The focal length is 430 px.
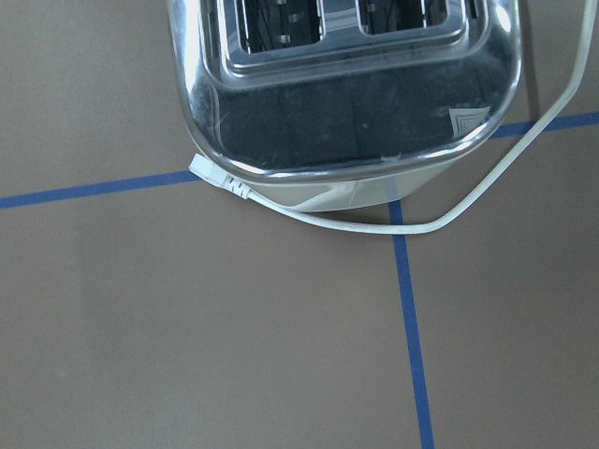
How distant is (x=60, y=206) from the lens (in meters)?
0.392

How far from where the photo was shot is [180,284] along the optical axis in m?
0.378

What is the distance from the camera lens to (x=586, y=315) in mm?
346

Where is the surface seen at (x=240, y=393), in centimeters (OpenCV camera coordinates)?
(-5.1, 14.2, 36.9)

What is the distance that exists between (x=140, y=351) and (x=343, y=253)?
195mm

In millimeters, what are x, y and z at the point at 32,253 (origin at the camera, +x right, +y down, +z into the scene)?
(-242, 24, 392)

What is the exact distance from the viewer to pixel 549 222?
13.86 inches

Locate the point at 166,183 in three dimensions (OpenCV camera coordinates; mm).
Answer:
(-118, -38, 383)

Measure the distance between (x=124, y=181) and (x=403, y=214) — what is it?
24.7 centimetres

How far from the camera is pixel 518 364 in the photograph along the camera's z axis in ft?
1.146

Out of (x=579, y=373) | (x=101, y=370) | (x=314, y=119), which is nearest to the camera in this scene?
(x=314, y=119)

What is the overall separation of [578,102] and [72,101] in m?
0.438

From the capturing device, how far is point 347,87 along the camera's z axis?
0.611 feet

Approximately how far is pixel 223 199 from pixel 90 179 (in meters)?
0.124

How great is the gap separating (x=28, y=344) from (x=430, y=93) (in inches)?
15.64

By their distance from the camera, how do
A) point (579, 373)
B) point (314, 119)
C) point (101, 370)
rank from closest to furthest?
1. point (314, 119)
2. point (579, 373)
3. point (101, 370)

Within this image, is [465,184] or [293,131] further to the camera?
[465,184]

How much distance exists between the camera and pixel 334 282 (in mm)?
366

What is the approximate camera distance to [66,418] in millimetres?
382

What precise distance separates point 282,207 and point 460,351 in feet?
0.613

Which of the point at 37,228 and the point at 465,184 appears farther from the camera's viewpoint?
the point at 37,228

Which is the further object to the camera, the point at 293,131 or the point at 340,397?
the point at 340,397

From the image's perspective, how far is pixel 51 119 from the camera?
0.396m
